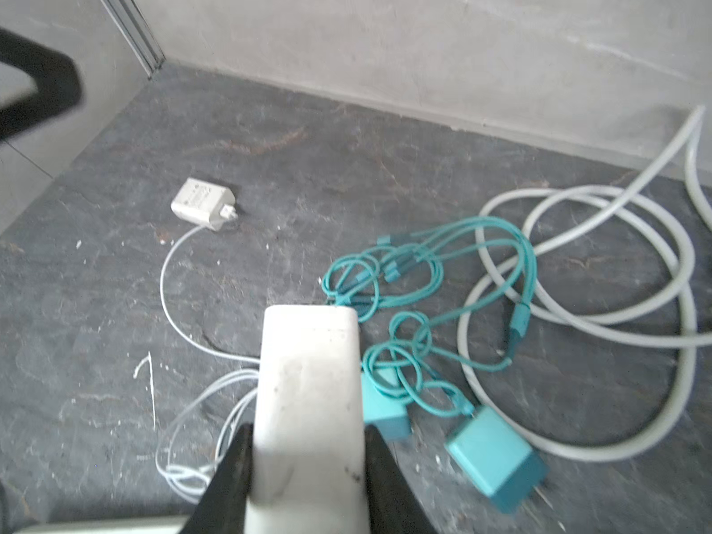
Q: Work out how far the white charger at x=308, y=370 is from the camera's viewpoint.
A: About 86mm from the camera.
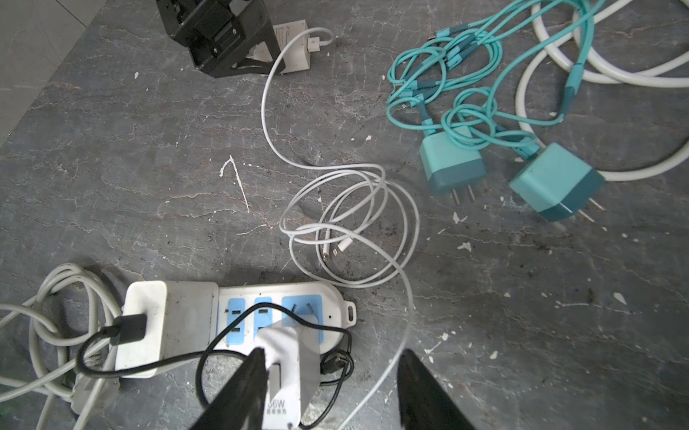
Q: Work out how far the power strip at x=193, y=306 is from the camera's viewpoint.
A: About 178mm from the camera.
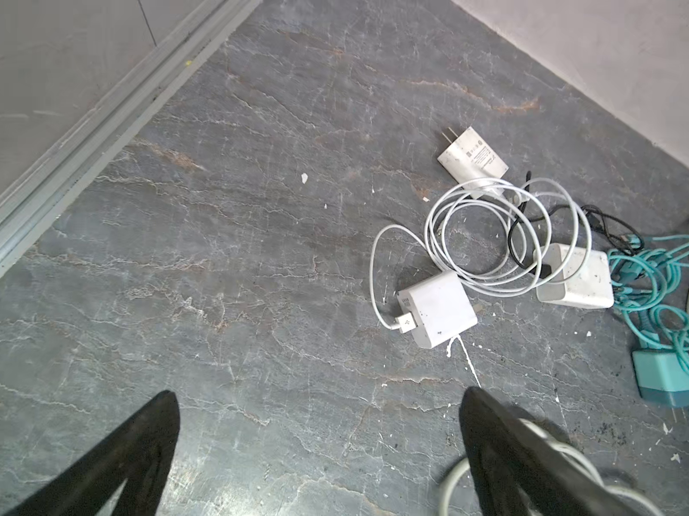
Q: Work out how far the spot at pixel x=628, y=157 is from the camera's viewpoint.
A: About 406mm from the camera.
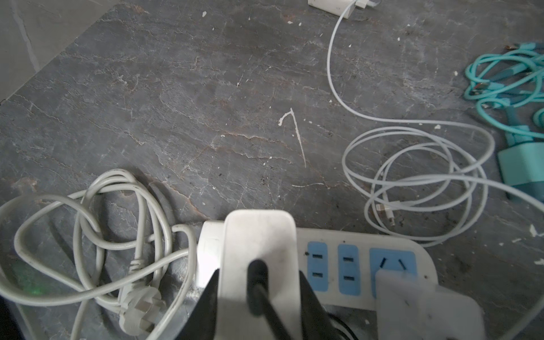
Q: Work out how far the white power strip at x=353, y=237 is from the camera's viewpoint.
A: About 156mm from the camera.
